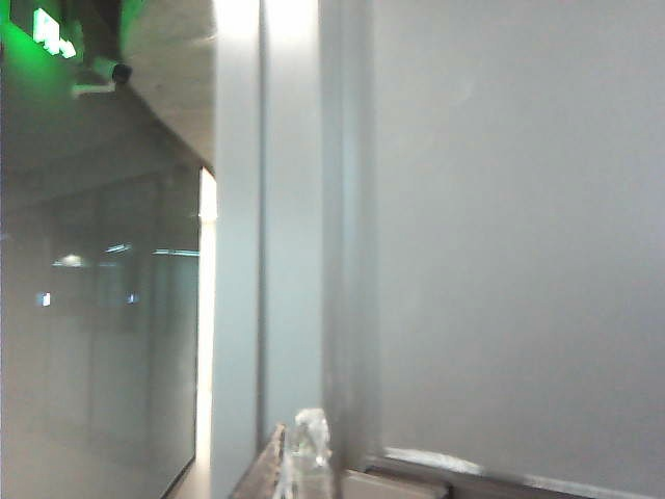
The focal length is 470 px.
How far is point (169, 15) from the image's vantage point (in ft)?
8.112

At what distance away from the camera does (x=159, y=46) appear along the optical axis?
2525 mm

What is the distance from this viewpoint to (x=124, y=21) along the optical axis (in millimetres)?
2573

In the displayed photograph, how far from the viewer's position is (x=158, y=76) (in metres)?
2.589

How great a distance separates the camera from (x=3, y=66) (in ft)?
7.030

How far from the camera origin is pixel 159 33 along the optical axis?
2.509 meters

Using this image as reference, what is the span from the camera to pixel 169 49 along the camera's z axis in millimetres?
2511
